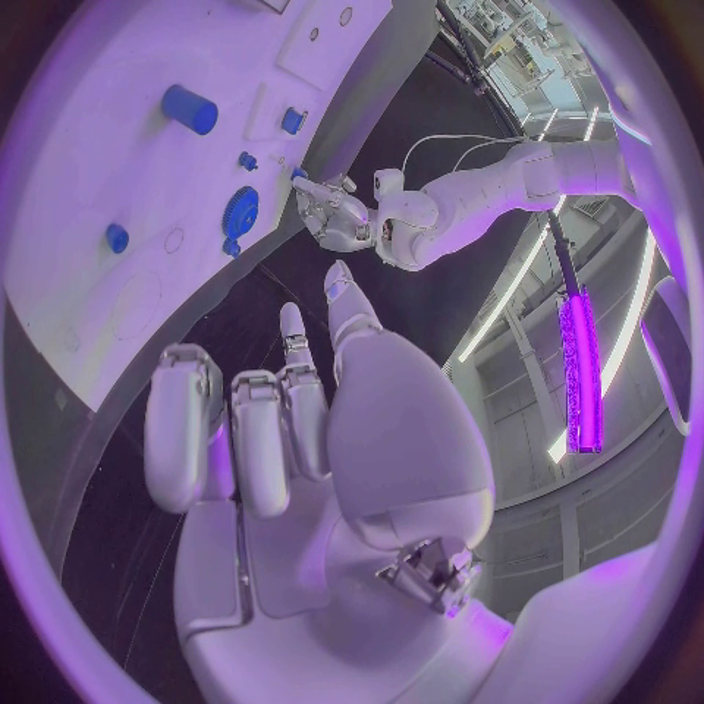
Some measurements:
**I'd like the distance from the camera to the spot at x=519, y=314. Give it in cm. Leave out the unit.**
241.0

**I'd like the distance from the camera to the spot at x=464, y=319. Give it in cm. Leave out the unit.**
116.2

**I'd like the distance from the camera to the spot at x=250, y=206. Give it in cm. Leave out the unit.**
20.6

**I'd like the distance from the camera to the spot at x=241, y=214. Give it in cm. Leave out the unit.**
20.0

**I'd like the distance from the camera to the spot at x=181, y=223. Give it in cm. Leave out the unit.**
13.3

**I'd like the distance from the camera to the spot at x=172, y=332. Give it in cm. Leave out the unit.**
21.0

